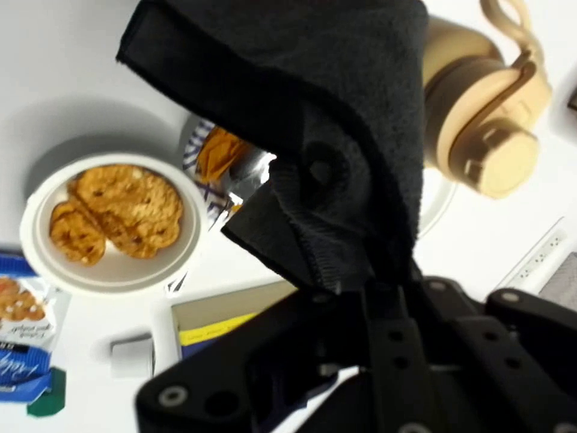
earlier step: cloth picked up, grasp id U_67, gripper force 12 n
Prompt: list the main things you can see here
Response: dark cloth, bowl of cookies, beige bottle, blue snack bag, opened snack wrapper, power strip, gripper

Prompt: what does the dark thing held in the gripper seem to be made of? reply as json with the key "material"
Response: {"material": "fabric"}

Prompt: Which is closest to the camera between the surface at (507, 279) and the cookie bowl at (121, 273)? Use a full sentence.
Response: Of the surface at (507, 279) and the cookie bowl at (121, 273), nearest the camera position is the cookie bowl at (121, 273).

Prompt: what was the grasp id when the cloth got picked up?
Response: the grasp id was U_67.

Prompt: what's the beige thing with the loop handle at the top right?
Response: a bottle

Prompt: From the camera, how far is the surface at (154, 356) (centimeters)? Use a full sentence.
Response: The camera's distance to the surface at (154, 356) comes out to 57.3 centimeters.

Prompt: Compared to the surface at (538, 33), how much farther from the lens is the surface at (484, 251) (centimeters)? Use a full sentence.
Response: The camera's distance to the surface at (484, 251) is greater than its distance to the surface at (538, 33) by 20.9 centimeters.

